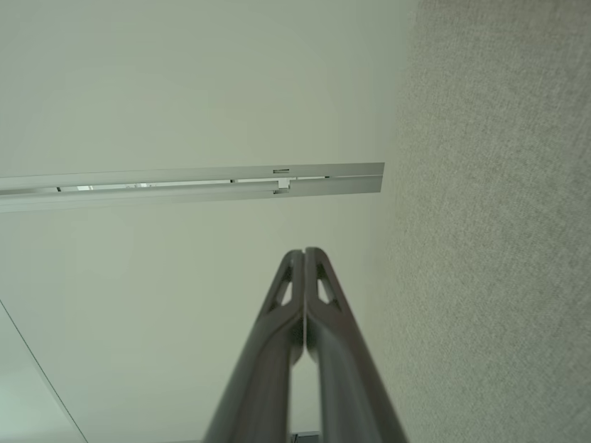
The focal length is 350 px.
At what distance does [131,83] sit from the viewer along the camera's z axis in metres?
0.64

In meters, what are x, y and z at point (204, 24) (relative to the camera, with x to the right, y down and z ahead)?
(-0.154, -0.338, 0.602)

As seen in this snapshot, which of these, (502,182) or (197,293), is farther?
(197,293)

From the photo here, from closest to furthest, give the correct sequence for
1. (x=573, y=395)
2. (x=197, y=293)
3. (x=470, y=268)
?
(x=573, y=395), (x=470, y=268), (x=197, y=293)

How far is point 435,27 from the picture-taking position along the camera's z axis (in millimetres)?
260

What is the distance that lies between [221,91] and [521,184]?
59.1cm

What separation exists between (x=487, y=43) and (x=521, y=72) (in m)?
0.04

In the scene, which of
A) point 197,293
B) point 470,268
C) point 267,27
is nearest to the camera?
point 470,268

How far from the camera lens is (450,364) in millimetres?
252

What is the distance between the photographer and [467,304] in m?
0.23

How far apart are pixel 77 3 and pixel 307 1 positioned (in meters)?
0.38

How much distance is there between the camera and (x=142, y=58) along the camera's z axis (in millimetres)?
617

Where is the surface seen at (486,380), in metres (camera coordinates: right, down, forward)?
(0.116, 0.096, 0.208)

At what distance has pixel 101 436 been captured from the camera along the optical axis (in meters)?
1.10

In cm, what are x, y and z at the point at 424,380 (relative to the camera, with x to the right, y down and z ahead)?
(11.2, 13.8, 29.9)

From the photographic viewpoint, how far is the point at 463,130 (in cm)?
22.3

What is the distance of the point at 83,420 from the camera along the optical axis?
1059mm

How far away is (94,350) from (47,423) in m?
0.39

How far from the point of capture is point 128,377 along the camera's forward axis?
97.9 centimetres

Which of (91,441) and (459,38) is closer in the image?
(459,38)

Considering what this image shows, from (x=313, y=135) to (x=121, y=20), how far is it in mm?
392

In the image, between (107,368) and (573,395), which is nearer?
(573,395)

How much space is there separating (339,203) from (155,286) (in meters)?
0.48
